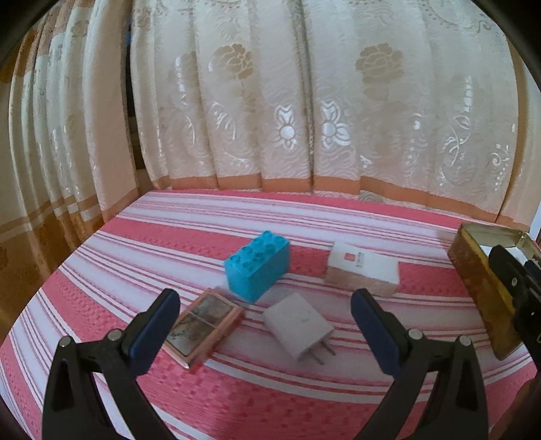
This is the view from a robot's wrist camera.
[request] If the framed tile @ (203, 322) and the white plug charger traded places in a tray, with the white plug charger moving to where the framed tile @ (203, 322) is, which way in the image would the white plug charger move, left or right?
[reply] left
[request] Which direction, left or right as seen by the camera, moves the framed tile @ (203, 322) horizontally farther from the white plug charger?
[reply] left
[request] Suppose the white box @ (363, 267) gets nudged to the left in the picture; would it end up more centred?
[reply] yes
